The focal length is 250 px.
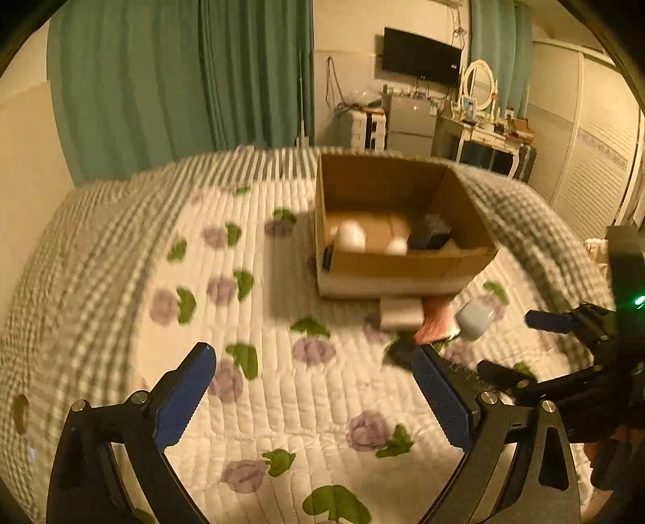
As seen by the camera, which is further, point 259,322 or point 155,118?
point 155,118

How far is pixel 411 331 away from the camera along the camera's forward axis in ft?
0.94

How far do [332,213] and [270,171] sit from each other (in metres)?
0.20

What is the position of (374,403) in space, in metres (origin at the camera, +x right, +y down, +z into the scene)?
(0.061, 0.126, 0.218)

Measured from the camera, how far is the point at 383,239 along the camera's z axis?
37.7 cm

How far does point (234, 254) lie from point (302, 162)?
30.5 cm

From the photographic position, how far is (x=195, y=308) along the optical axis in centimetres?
26.8

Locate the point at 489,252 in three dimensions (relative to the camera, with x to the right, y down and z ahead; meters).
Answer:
(0.205, -0.028, 0.236)

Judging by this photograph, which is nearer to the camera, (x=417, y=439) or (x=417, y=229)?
(x=417, y=439)

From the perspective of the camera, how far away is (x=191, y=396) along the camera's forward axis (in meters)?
0.08

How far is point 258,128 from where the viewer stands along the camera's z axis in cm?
187.9

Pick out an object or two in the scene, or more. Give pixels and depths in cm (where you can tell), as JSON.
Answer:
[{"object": "quilt", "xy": [262, 323], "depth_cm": 28.0}, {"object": "pale blue case", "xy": [476, 319], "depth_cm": 27.4}, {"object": "grey checked bedspread", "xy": [101, 226]}, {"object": "cardboard box", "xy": [403, 266], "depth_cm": 24.7}]

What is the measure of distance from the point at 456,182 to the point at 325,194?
0.703 feet

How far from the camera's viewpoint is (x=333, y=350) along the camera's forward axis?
263 mm

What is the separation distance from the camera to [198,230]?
1.144 ft

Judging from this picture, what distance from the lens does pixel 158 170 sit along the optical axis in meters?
0.53

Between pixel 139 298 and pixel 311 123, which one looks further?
pixel 311 123

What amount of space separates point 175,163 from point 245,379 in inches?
23.99
